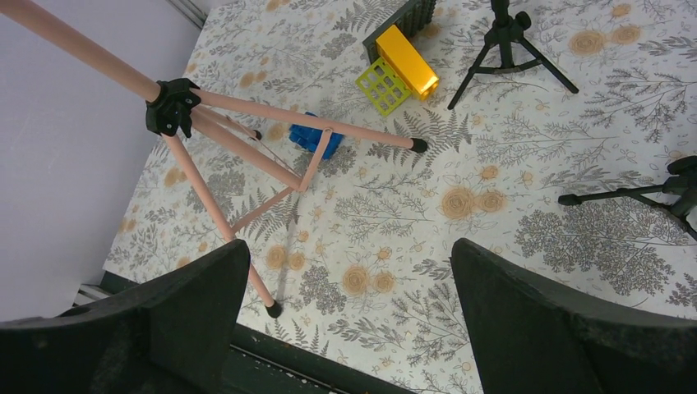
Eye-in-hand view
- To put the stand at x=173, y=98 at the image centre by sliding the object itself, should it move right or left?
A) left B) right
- B)
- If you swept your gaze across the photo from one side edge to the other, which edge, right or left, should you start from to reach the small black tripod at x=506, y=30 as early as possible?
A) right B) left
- A)
